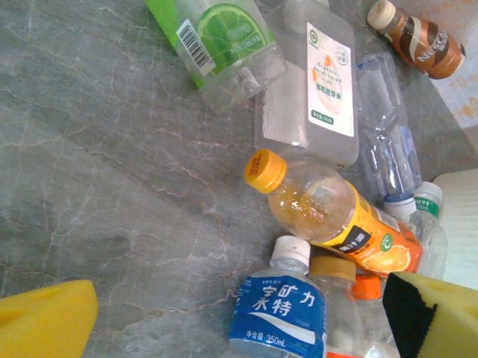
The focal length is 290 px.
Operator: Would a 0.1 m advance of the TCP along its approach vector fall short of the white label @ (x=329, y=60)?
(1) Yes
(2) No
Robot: 1
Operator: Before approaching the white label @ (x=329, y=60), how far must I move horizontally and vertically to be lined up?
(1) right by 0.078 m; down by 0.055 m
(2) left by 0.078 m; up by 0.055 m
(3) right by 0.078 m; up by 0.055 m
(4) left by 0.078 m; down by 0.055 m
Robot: 3
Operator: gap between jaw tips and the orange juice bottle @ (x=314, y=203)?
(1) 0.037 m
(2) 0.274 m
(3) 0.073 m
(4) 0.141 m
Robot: 4
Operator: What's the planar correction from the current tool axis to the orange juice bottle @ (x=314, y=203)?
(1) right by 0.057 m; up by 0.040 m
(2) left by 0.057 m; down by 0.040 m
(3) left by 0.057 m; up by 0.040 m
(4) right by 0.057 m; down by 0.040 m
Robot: 4
